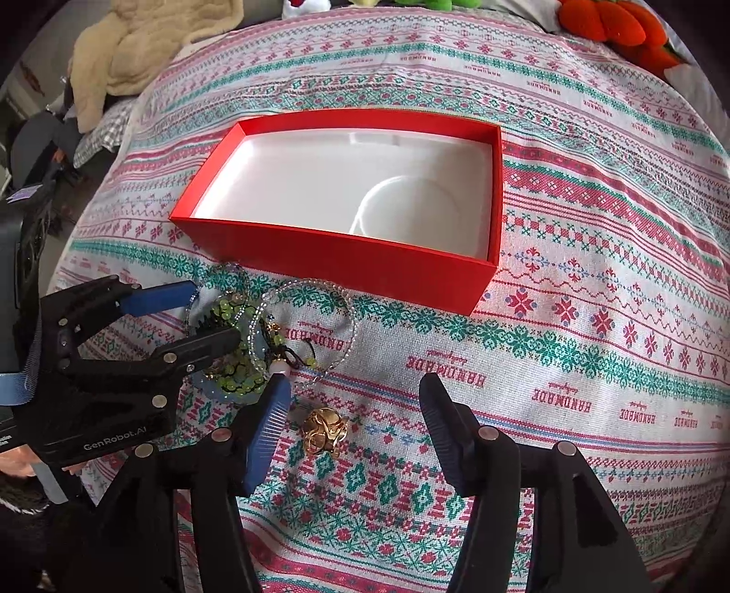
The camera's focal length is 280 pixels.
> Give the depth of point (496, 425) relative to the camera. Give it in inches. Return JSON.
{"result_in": 4.9}
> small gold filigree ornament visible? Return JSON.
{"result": true}
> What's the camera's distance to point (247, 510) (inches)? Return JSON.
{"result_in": 4.9}
